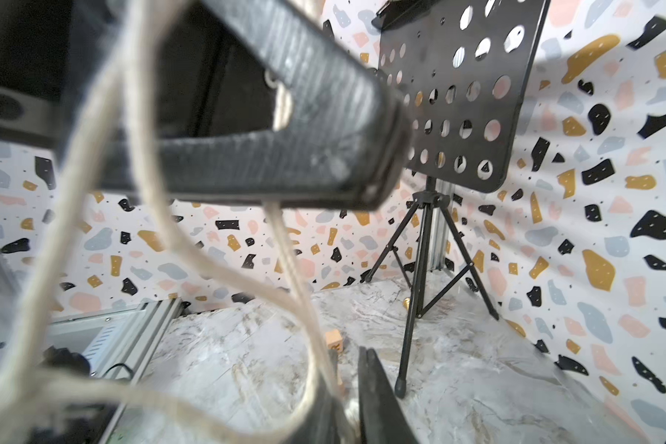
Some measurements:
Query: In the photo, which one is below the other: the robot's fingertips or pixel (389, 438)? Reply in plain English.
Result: In the photo, pixel (389, 438) is below the robot's fingertips.
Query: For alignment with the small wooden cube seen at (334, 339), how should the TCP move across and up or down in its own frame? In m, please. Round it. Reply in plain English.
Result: To center the small wooden cube seen at (334, 339) on the tool axis, the gripper moves 0.03m left and 0.31m down.
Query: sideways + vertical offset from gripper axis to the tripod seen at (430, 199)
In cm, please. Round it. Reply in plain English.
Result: The in-plane displacement from the gripper axis to the tripod seen at (430, 199) amounts to 15cm right and 9cm down.
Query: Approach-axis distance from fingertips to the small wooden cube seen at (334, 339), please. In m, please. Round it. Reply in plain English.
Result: The forward distance from the fingertips along the gripper's axis to the small wooden cube seen at (334, 339) is 0.26m.
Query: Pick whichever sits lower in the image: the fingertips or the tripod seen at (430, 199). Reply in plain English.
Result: In the image, the fingertips appear lower than the tripod seen at (430, 199).
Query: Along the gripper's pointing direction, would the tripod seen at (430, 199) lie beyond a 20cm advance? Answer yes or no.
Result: Yes.
